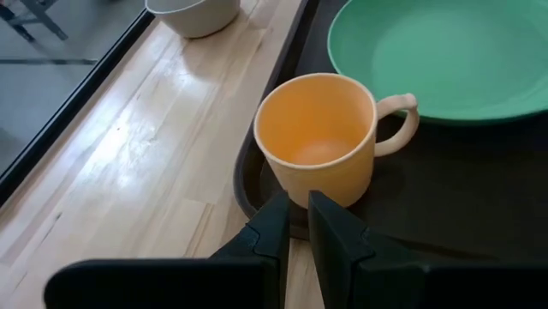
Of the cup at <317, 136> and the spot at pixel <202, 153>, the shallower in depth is the cup at <317, 136>.
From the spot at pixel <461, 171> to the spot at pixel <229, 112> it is ten inches.
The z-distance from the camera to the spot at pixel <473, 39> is twelve inches.
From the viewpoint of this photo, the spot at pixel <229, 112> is fourteen inches away.
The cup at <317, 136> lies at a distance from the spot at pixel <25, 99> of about one hundred thirty-three inches.
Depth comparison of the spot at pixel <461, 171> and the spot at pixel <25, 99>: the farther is the spot at pixel <25, 99>.
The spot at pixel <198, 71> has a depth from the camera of seventeen inches.
